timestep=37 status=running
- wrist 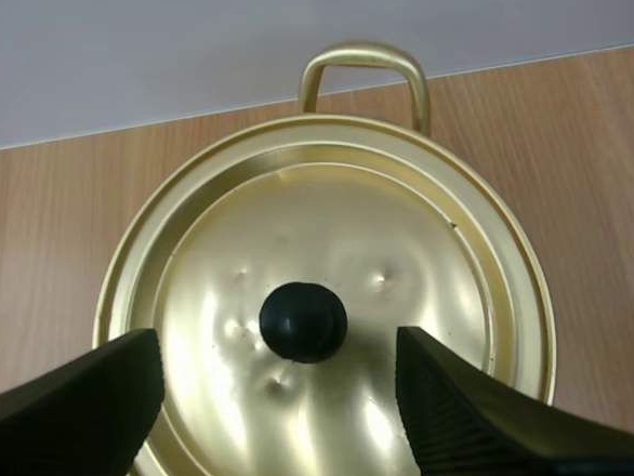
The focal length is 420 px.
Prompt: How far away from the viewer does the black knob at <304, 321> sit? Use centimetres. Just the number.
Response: 13.1

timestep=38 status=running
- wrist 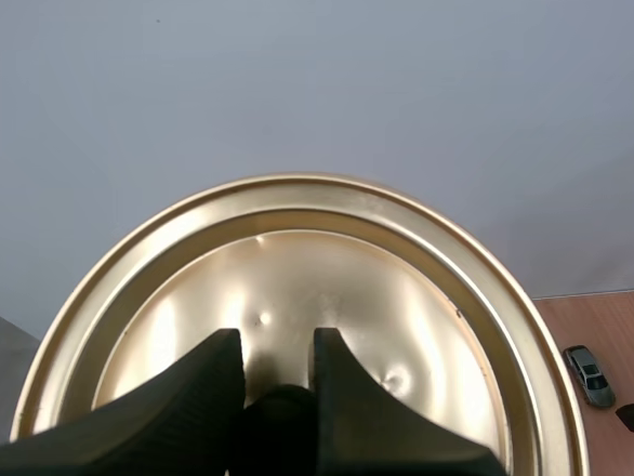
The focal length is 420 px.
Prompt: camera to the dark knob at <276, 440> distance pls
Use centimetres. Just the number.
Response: 10.7

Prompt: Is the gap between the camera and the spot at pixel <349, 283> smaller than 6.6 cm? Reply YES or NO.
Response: NO.

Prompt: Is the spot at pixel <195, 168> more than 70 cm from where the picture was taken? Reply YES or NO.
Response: NO.

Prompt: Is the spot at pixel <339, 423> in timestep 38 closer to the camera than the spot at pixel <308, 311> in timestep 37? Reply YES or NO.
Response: YES.

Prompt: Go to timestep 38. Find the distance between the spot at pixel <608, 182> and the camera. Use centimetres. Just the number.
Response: 36.0

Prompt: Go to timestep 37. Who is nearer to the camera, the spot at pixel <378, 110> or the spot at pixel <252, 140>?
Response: spot at pixel <252, 140>

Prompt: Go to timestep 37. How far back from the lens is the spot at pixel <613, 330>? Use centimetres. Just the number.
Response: 20.1

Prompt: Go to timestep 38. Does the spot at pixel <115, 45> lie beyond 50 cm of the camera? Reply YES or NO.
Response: NO.

